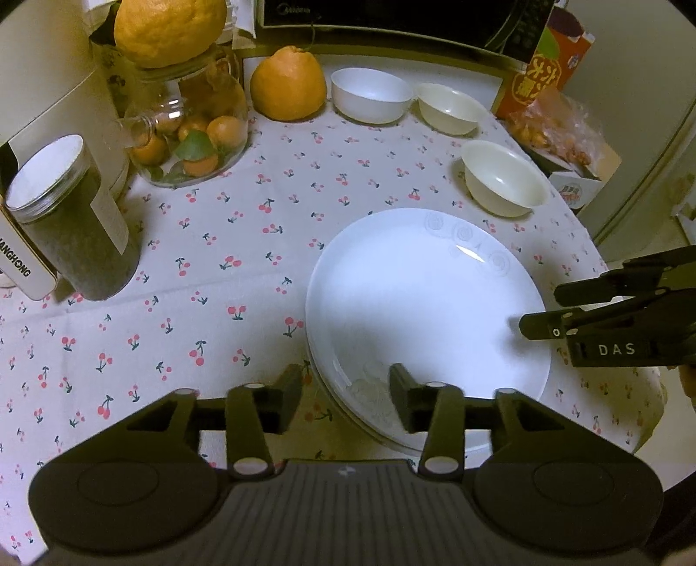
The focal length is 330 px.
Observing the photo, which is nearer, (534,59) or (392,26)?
(392,26)

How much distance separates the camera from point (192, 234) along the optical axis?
0.248 metres

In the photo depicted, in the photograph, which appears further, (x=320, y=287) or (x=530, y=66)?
(x=530, y=66)

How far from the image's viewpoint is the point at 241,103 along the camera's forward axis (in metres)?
0.277

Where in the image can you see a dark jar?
[74, 217]

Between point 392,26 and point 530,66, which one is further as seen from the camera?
point 530,66

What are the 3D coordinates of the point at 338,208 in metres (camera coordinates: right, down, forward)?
(-0.006, -0.079, 0.284)

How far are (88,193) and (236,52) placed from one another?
310 millimetres

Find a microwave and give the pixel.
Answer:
[392,17]

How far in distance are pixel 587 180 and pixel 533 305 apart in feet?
2.139

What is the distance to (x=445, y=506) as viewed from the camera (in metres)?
0.047

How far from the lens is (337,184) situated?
0.301 meters

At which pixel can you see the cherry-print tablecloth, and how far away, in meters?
[244, 244], 0.249 meters

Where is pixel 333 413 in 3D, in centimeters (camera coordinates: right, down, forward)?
(-0.7, 7.3, 19.5)

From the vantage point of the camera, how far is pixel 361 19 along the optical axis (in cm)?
28.7

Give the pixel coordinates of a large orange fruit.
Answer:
(287, 89)

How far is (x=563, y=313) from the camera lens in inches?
6.35

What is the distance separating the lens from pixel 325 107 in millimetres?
379

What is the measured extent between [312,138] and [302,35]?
0.189 meters

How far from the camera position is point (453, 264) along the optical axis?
230 mm

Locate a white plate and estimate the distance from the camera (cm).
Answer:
(426,305), 21.7 cm

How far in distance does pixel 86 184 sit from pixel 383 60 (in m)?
0.433

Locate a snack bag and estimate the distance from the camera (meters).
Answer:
(561,126), 0.511 meters
